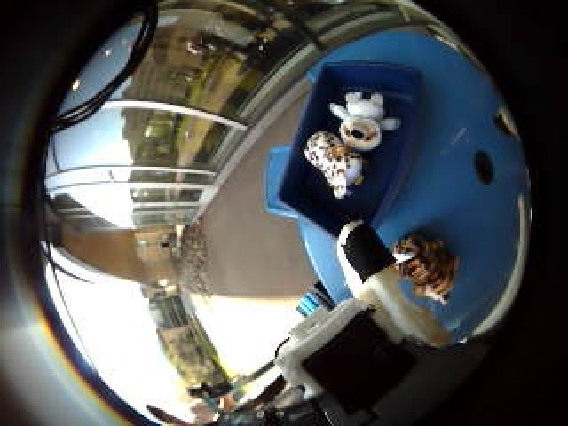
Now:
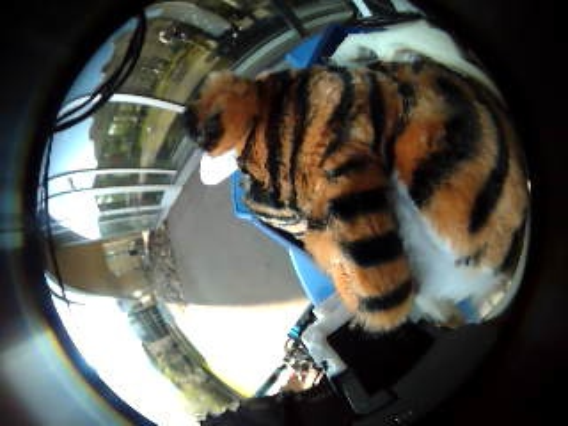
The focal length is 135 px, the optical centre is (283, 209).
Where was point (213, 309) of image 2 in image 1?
[236, 301]
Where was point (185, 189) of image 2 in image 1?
[222, 189]
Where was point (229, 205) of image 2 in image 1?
[262, 202]
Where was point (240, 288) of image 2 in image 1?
[264, 281]
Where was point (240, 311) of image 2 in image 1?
[261, 304]
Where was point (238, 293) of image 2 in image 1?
[262, 286]
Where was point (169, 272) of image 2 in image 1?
[199, 264]
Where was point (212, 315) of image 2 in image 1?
[233, 306]
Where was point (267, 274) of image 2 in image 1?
[290, 269]
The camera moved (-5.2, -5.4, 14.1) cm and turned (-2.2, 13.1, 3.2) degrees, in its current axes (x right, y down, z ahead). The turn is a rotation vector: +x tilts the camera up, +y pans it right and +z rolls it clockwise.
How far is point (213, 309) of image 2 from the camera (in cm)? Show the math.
In image 1: (236, 301)
Lens distortion: too large to triangulate
Depth ~ 213.0 cm
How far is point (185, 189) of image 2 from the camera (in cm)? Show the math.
In image 1: (222, 189)
Lens distortion: too large to triangulate
Depth ~ 215.1 cm
